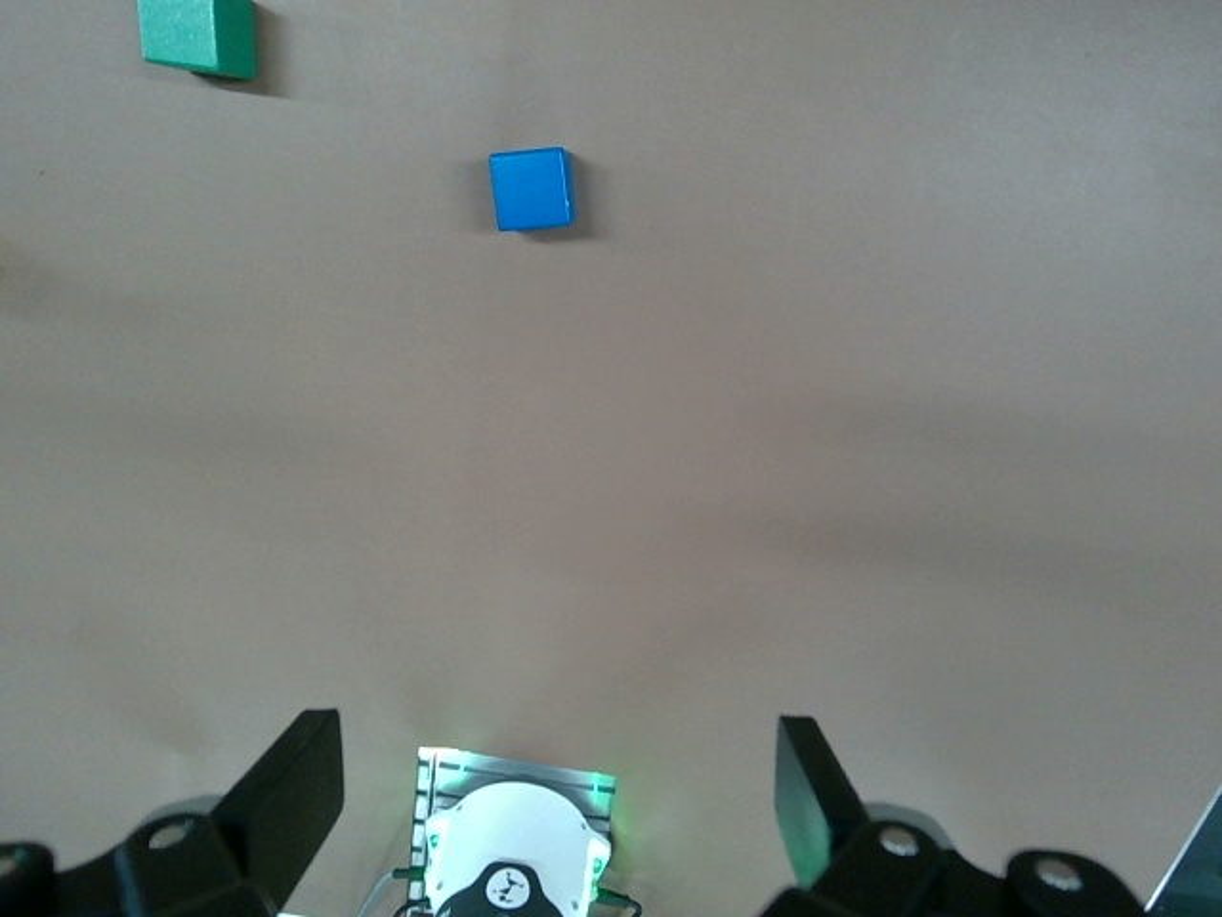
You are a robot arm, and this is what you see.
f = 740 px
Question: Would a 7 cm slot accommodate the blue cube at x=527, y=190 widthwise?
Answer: yes

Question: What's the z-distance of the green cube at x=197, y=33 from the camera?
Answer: 46.0 cm

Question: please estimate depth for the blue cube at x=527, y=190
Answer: 49.4 cm

